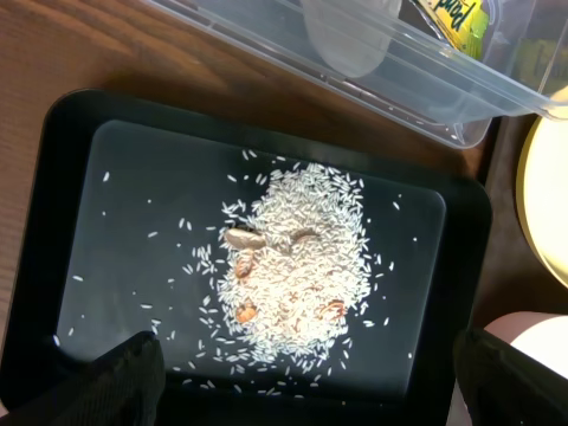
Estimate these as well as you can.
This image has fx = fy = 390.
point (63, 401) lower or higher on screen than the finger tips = lower
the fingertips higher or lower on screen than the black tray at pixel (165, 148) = lower
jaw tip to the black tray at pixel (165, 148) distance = 19.4 cm
